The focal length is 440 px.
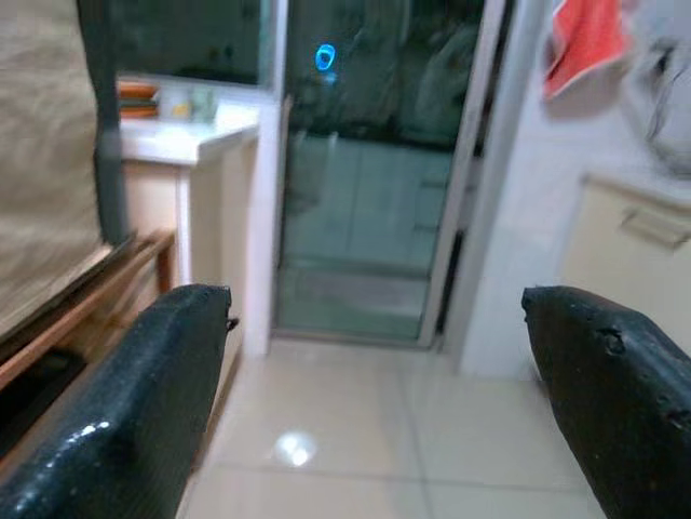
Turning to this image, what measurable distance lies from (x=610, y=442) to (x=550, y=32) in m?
1.275

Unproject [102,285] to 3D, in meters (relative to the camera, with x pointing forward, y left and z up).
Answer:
(0.563, 0.315, -0.043)

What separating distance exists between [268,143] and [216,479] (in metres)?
0.829

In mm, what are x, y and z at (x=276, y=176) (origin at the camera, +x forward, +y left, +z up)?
(1213, 193, 210)

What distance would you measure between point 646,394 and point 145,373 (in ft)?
0.238

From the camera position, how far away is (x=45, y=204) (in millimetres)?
449

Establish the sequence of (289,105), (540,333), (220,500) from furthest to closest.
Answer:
(289,105) → (220,500) → (540,333)

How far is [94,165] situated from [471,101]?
41.77 inches

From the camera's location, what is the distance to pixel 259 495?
0.946 meters

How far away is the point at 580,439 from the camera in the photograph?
0.080 m

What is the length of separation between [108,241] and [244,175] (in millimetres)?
574

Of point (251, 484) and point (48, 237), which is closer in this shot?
point (48, 237)

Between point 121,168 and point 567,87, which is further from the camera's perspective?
point 567,87

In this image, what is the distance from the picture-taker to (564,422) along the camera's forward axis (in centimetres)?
8.6

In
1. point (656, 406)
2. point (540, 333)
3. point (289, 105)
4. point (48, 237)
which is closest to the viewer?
point (656, 406)

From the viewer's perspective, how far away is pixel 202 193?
829 mm

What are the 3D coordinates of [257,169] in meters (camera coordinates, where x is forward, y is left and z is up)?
(1.197, 0.243, 0.228)

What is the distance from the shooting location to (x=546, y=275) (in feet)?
4.232

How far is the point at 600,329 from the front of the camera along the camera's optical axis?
0.242 feet

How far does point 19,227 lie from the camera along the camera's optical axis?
0.416 meters

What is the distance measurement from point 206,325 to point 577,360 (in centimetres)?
7.0

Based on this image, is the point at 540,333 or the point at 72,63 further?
the point at 72,63

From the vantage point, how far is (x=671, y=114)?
1163mm
